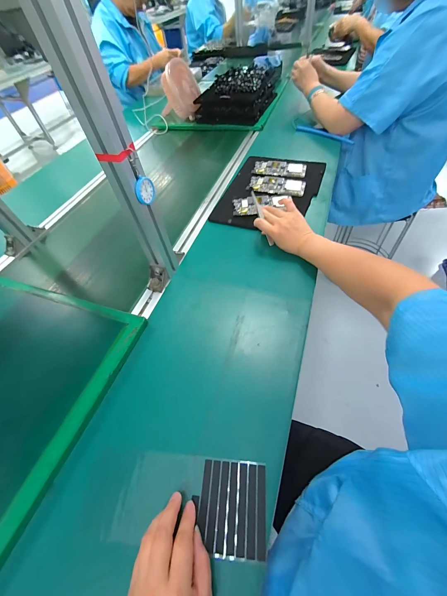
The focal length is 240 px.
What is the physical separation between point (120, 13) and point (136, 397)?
155.7 centimetres

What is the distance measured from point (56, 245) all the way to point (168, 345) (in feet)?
1.665

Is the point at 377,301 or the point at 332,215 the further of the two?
the point at 332,215

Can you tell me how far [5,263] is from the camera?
24.01 inches

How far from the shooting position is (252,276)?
1.718 feet

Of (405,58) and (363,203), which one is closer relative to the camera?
(405,58)

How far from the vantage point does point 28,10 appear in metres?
0.229

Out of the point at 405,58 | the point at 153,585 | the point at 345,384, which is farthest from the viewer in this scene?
the point at 345,384

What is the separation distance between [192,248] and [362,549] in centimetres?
54.0

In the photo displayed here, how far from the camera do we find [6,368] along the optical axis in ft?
1.467

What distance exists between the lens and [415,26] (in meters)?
0.586

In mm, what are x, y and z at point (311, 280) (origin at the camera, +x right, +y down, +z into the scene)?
(179, -35, 495)

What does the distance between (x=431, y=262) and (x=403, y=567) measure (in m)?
1.984

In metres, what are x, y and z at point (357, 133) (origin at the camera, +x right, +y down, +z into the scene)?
(0.443, -0.542, 0.801)

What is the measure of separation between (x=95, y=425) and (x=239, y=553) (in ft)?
0.824

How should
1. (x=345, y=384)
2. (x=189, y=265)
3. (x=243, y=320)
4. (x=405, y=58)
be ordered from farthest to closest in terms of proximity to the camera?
(x=345, y=384) > (x=405, y=58) > (x=189, y=265) > (x=243, y=320)

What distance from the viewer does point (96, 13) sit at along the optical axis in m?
1.021

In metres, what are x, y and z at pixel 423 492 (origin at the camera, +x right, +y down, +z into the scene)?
(0.141, 0.137, 0.172)

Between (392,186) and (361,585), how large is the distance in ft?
3.311

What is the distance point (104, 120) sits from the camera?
11.74 inches

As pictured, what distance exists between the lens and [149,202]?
402mm

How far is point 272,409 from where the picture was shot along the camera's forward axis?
14.54 inches

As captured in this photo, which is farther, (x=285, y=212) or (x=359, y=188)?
(x=359, y=188)
